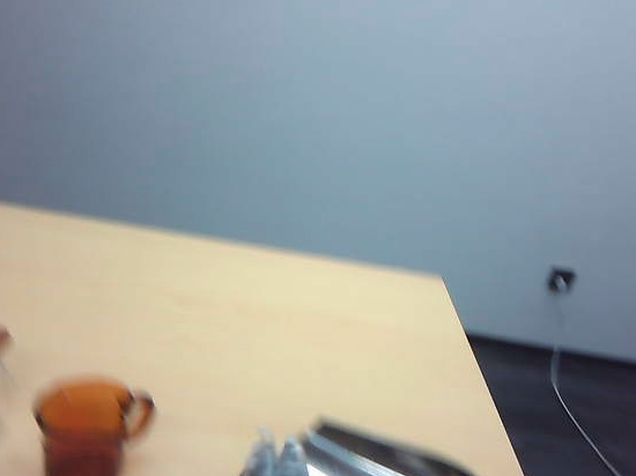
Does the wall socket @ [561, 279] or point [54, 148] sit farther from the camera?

wall socket @ [561, 279]

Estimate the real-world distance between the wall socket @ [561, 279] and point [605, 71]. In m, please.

0.741

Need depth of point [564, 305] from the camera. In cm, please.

199.4

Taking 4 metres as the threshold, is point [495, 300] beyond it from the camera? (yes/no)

No

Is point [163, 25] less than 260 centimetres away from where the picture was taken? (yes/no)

Yes

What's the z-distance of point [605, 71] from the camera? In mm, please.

1658

